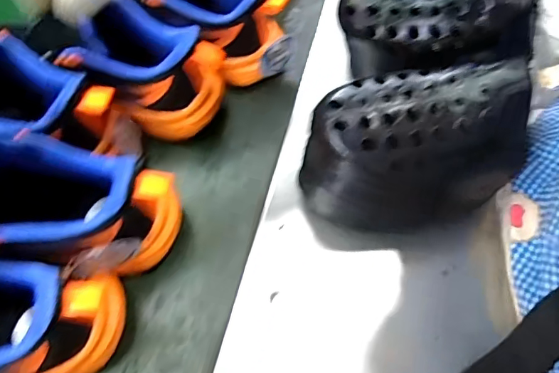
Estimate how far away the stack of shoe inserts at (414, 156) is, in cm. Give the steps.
Opposite edges: (301, 165), (526, 137)
Actual span ~ 16.9 cm
Span in pixels = sqrt((526 - 301)**2 + (165 - 137)**2) = 227 px
Focal length ~ 470 px
Depth = focal length * actual span / span in pixels = 470 * 16.9 / 227 = 35.0 cm
